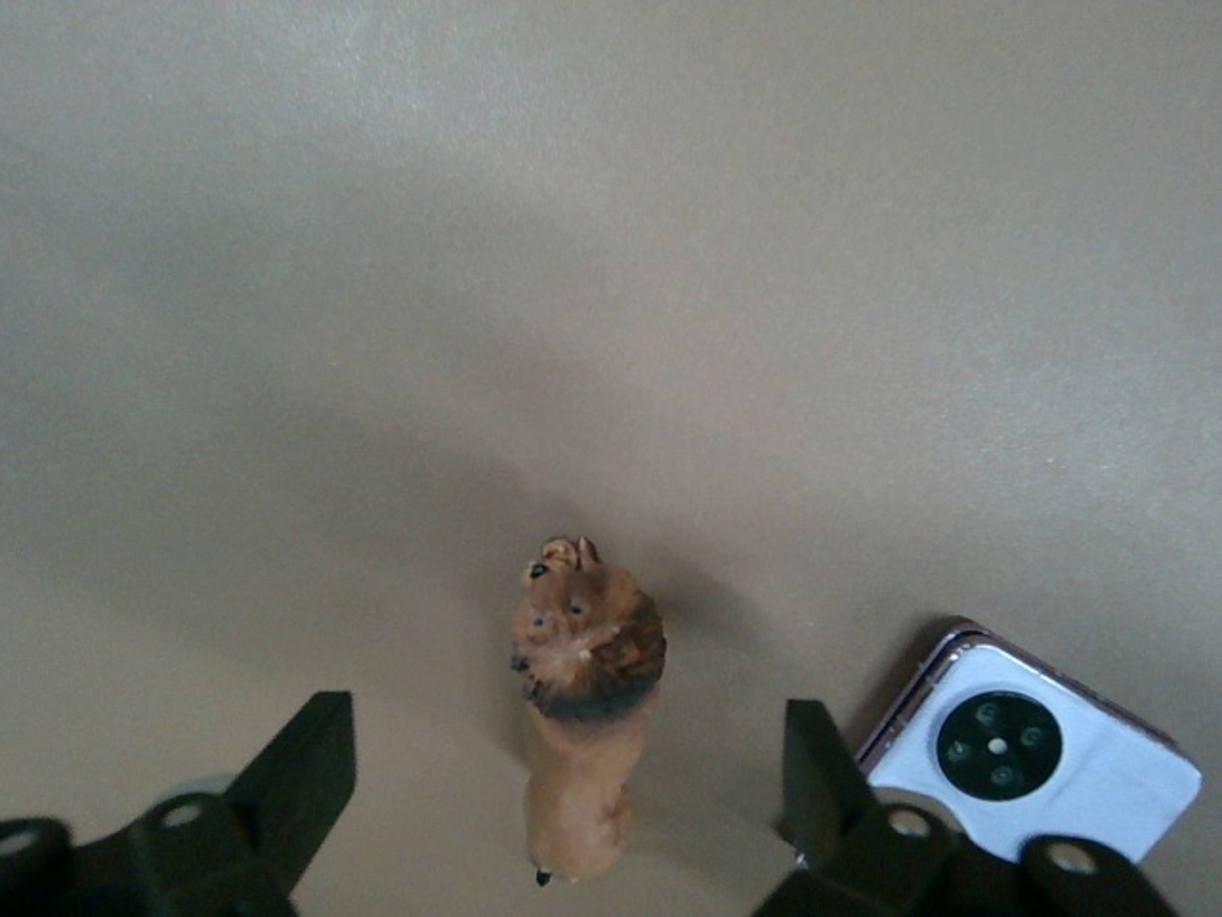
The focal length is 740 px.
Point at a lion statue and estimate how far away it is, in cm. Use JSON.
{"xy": [581, 736], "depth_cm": 15.8}
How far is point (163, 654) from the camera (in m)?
0.235
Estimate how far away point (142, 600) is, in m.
0.232
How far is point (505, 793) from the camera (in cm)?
22.8
